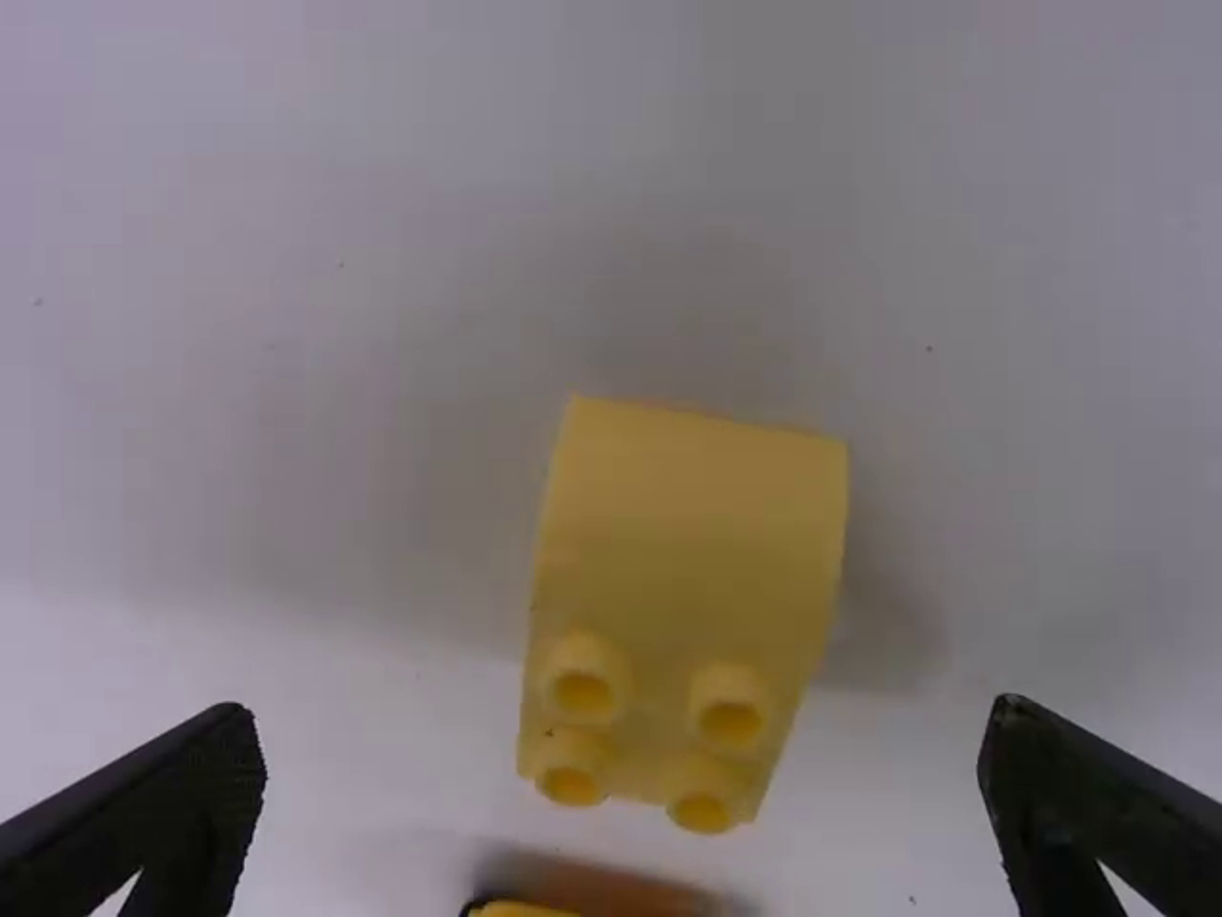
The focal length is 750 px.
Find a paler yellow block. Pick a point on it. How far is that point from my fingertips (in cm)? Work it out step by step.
Where the fingertips would meet: pixel (618, 742), depth ≈ 9.5 cm
Paler yellow block: pixel (694, 530), depth ≈ 7.7 cm
Ahead = object depth − fingertip depth = 7.7 − 9.5 = -1.8 cm
Right of the fingertips ≈ 0.8 cm
Down from the fingertips ≈ -2.8 cm
Straight-line distance = √(ahead² + right² + down²) = √((-1.8)² + 0.8² + (-2.8)²) = 3.4 cm
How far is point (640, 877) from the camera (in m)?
0.135
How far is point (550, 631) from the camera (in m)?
0.082
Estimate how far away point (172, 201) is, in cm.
8.2
